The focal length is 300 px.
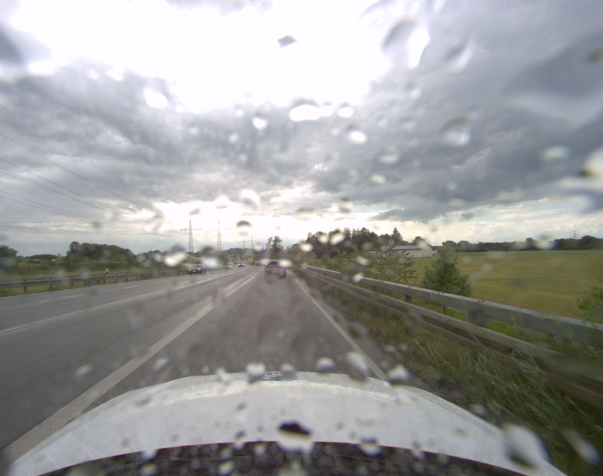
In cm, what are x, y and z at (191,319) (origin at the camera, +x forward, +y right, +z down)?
(733, -281, 205)

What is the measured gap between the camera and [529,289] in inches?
1603

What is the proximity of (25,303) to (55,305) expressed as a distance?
1904 millimetres

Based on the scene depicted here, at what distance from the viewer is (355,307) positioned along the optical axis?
891 centimetres

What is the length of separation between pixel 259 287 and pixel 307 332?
1036 cm

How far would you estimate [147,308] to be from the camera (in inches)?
365

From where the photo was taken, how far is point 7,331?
19.6 ft

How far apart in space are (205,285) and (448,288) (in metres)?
15.8

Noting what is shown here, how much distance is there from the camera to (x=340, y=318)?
7.51 m

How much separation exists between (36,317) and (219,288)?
8.61m

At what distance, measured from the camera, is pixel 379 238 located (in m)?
32.5

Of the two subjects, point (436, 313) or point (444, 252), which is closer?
point (436, 313)

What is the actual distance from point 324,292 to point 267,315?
18.7ft

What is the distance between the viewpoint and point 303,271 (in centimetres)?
2711

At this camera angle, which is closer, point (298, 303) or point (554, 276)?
point (298, 303)

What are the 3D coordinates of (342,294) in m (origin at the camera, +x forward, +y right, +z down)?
(10.61, 1.36, 1.95)

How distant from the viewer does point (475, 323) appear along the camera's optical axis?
364 centimetres

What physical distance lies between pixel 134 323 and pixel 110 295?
794 cm

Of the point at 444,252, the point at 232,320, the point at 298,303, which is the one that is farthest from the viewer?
the point at 444,252

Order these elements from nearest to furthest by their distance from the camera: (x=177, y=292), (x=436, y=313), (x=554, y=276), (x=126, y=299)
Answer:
(x=436, y=313), (x=126, y=299), (x=177, y=292), (x=554, y=276)

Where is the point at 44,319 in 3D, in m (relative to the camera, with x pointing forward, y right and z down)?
(7.44, -7.03, 2.17)

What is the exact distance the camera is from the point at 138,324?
673cm

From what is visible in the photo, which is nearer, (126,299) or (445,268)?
(126,299)
